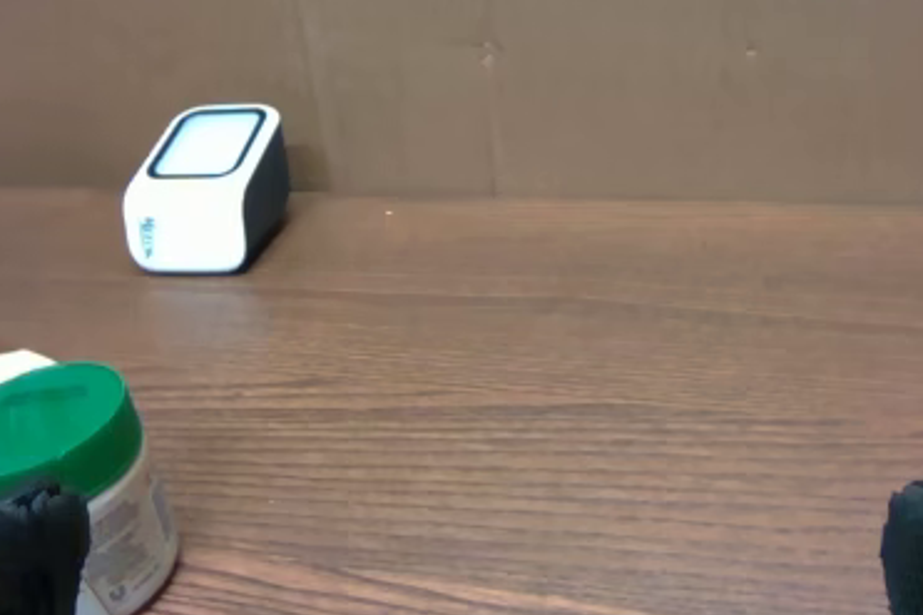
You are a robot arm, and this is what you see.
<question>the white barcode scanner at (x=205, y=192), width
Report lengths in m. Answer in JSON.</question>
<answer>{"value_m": 0.111}</answer>
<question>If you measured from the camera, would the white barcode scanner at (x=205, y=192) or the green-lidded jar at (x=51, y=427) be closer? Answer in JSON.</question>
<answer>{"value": "green-lidded jar"}</answer>
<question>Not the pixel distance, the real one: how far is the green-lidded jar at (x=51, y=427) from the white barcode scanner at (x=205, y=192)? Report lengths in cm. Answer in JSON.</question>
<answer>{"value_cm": 28.2}</answer>
